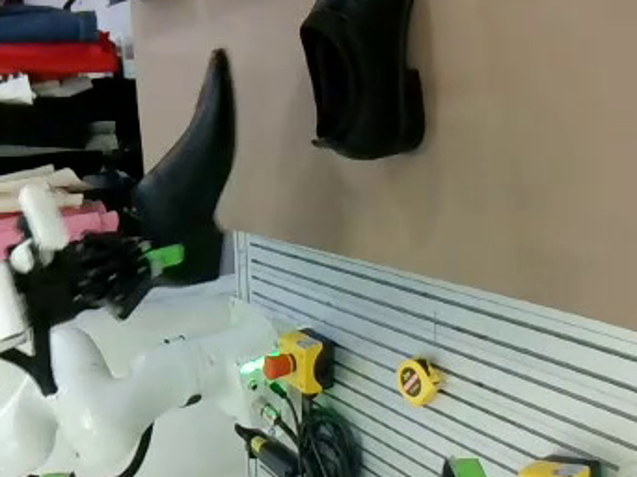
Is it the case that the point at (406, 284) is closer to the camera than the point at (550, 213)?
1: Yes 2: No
2
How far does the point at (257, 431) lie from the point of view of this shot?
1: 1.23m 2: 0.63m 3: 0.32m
1
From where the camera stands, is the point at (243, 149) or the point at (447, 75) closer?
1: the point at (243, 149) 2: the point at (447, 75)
2
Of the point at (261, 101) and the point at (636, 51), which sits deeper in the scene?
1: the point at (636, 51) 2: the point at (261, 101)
2
